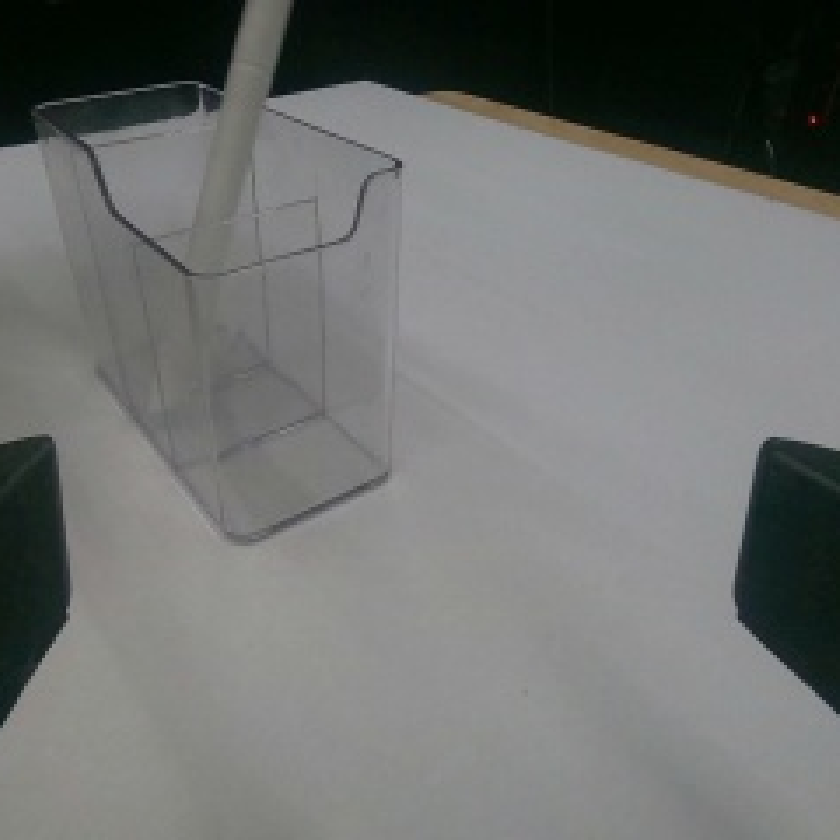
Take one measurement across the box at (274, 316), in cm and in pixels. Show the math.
Actual size ≈ 16.1 cm
Opposite edges: (160, 84), (361, 493)
Apparent size = √((361 - 160)² + (493 - 84)²) = 456 px
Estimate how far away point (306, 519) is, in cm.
23.5
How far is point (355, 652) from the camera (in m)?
0.194
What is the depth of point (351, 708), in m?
0.181
